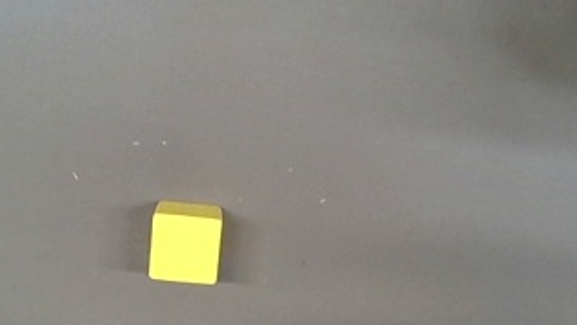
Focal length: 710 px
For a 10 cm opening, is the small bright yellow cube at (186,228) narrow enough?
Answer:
yes
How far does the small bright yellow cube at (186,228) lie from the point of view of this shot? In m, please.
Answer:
0.519 m
